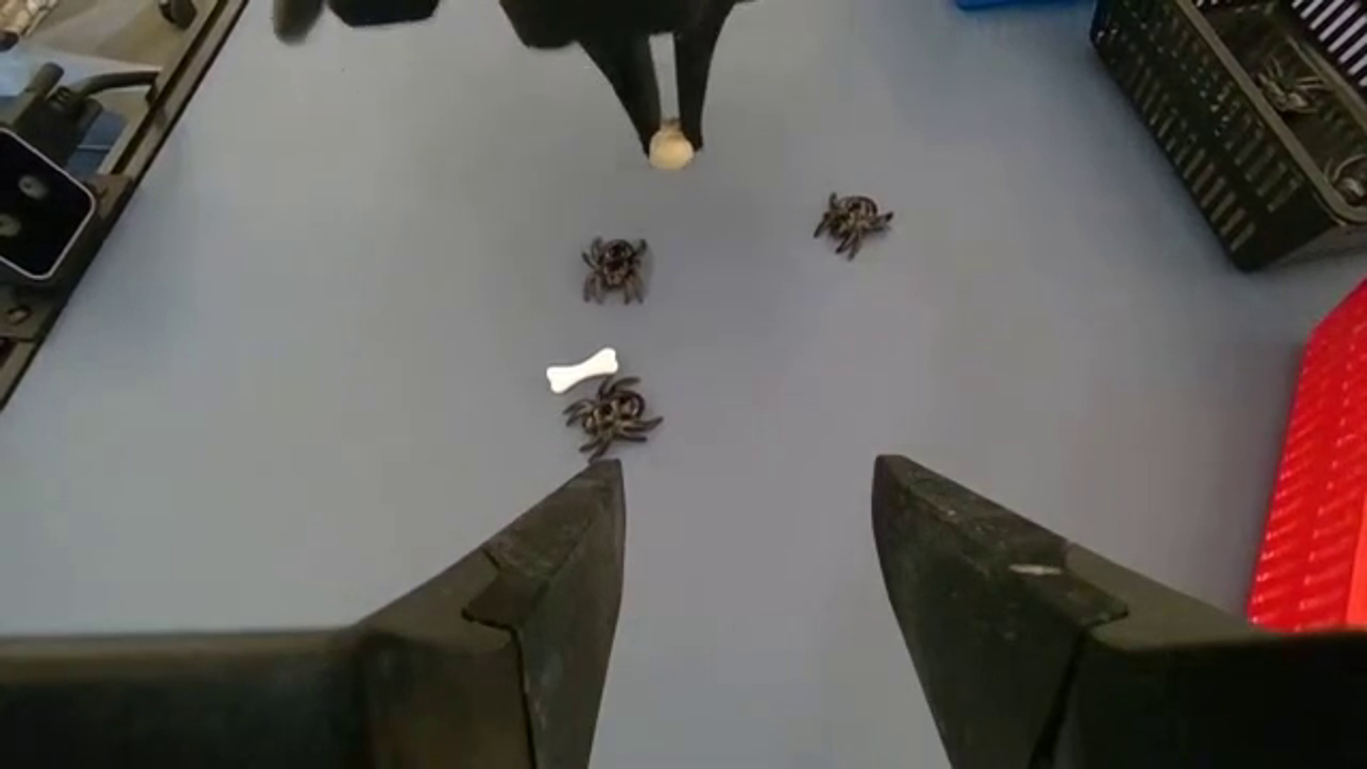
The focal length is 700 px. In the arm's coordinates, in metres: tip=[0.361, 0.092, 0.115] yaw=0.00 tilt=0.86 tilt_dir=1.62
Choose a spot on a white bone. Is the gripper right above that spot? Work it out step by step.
White bone: at (582, 372)
Where the gripper would land: (740, 624)
Offset right in the picture ≈ -0.052 m
Offset up in the picture ≈ 0.085 m
Picture right, in the arm's axes = (cos(yaw), sin(yaw)) = (cos(0.00), sin(0.00)) = (1.000, 0.000)
Picture up, in the arm's axes = (-sin(yaw), cos(yaw)) = (0.000, 1.000)
Move = offset right × picture right + offset up × picture up = -0.052 × (1.000, 0.000) + 0.085 × (0.000, 1.000) = (-0.052, 0.085) m
Target = tip + move = (0.361, 0.092) + (-0.052, 0.085) = (0.309, 0.177) m
Length of the move = √((-0.052)² + 0.085²) = 0.100 m
Lined up (within 0.02 m)? 0.100 ≥ 0.02, so no
